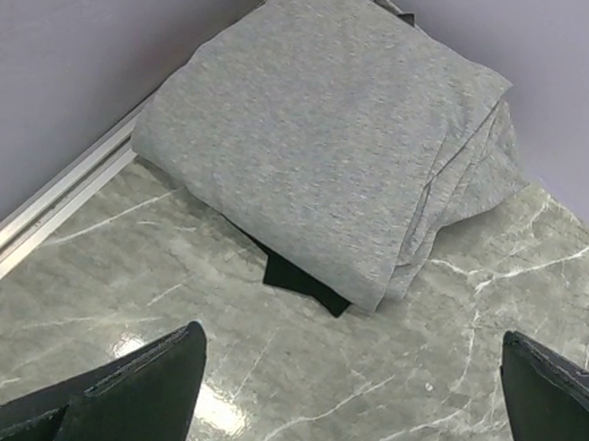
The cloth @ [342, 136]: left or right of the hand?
left
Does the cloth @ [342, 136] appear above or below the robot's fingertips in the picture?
above
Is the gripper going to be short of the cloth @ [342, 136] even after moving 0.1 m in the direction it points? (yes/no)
yes
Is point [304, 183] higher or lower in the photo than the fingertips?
higher
